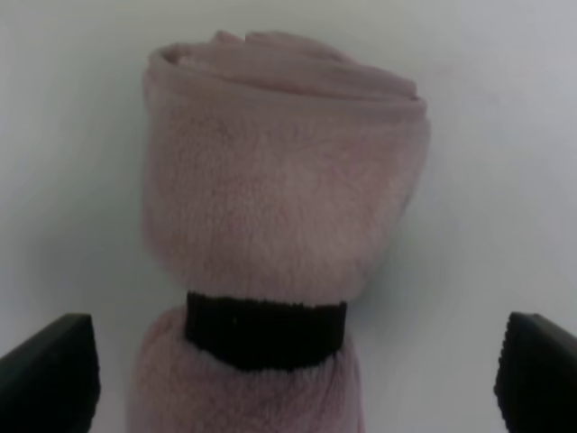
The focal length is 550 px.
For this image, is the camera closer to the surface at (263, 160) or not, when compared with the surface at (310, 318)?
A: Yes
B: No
A
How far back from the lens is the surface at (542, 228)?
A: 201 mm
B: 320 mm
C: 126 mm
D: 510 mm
A
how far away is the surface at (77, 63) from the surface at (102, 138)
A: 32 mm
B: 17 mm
A
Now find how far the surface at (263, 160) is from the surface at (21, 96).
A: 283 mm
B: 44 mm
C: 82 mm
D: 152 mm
D
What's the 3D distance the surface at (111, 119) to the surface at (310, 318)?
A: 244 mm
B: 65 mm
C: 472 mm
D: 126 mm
D
